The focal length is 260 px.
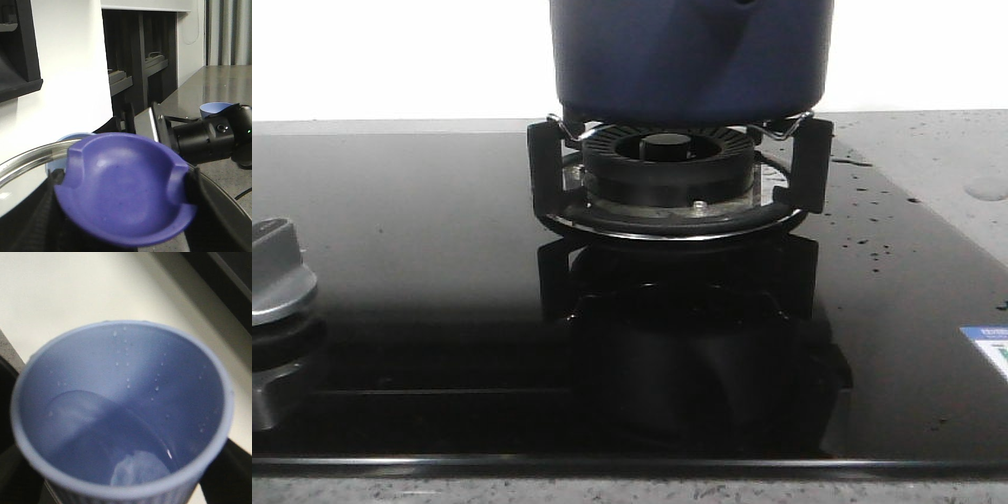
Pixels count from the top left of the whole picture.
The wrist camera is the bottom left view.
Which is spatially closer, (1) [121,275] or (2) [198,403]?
(2) [198,403]

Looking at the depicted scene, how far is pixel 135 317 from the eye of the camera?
1.260 feet

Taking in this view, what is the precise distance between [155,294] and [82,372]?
0.267 m

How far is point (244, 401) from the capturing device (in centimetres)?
35.6

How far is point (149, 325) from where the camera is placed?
133 mm

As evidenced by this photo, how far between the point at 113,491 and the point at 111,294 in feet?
1.185

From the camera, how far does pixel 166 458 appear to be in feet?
0.490

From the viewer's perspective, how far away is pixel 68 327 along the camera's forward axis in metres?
0.425

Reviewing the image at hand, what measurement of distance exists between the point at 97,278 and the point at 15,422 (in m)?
0.348

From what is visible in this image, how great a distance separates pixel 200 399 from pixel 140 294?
28.2 cm

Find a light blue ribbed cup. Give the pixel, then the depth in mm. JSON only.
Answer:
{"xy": [201, 383], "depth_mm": 125}

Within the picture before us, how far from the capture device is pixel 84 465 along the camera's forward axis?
14.5 cm

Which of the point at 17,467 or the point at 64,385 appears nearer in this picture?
the point at 17,467

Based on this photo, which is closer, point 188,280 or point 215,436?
point 215,436

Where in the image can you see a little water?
(107, 452)

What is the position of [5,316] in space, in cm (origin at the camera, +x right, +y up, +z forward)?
(-21.5, 11.1, 46.2)

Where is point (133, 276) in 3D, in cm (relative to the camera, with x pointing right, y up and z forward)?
(1.1, 14.7, 37.3)

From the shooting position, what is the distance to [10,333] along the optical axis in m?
0.465

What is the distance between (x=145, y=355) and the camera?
144 mm
